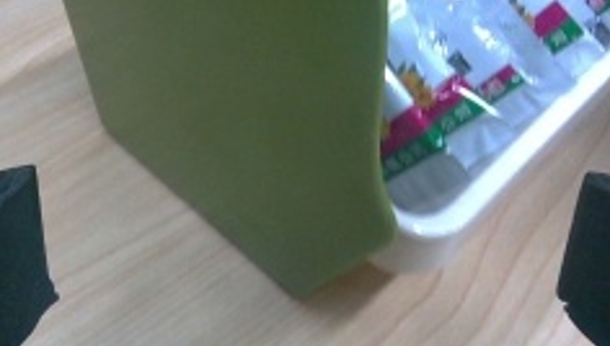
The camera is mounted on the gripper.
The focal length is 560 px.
[INFO] distance from camera to the surface at column 156, row 58: 7 inches
[INFO] the sachets at column 479, row 9 depth estimate: 7 inches
[INFO] farther target (the green box at column 220, row 60, the surface at column 122, row 32): The surface at column 122, row 32
[INFO] point-to-point distance the sachets at column 479, row 9–the green box at column 220, row 60: 3 inches
[INFO] the surface at column 492, row 197 depth value: 6 inches
